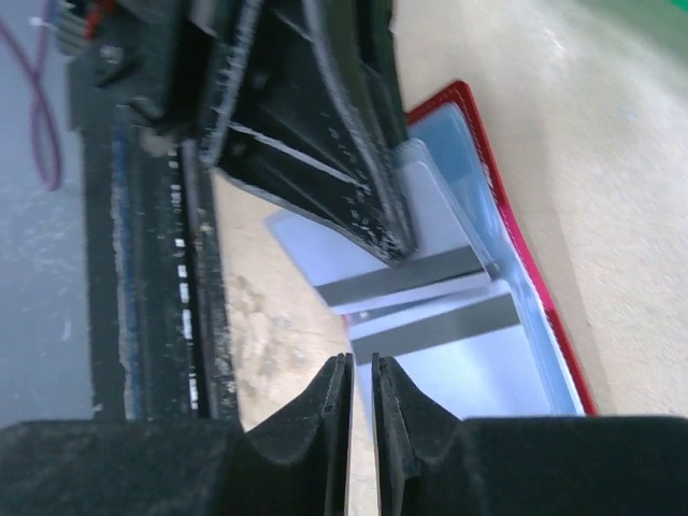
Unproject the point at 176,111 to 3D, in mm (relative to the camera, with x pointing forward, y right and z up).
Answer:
(153, -54, 47)

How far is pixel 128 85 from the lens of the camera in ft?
1.230

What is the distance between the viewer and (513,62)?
0.688 feet

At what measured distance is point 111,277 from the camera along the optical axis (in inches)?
14.27

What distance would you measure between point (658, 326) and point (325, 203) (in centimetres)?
13.5

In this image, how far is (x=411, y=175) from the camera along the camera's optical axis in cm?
16.1

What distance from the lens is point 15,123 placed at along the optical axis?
478 mm

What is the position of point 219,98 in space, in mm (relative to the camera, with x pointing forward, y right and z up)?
(147, -38, 49)

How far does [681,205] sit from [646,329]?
0.160ft

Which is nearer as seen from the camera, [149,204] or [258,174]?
[258,174]

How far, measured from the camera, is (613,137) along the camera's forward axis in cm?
18.4

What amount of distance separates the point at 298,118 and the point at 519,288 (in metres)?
0.106

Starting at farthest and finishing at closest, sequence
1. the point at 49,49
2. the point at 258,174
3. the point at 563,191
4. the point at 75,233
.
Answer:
the point at 49,49 > the point at 75,233 > the point at 563,191 > the point at 258,174

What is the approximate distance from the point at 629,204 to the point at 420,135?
8.8cm

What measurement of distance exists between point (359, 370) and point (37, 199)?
373mm

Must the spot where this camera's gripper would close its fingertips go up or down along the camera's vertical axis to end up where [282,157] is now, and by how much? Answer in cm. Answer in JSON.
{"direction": "up", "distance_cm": 6.4}

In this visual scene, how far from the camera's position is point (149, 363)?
33.3cm

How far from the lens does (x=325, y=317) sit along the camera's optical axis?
25.8cm

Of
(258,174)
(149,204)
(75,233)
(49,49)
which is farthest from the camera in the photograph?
(49,49)

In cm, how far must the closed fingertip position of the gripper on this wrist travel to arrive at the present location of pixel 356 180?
5.6

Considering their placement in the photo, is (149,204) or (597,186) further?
(149,204)

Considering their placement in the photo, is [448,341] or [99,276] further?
[99,276]

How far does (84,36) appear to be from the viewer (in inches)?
16.25

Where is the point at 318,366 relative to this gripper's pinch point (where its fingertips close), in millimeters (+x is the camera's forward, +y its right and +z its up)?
(110, -20, -31)

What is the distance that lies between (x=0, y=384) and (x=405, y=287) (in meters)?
0.446

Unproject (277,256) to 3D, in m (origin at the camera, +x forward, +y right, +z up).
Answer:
(0.281, -0.039, 0.001)

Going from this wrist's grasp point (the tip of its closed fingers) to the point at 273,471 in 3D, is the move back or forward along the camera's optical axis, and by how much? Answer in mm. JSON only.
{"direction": "back", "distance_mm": 104}
